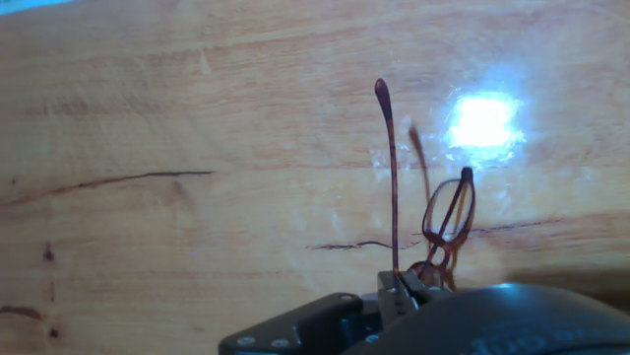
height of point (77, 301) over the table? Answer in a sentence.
It's 0.0 cm up.
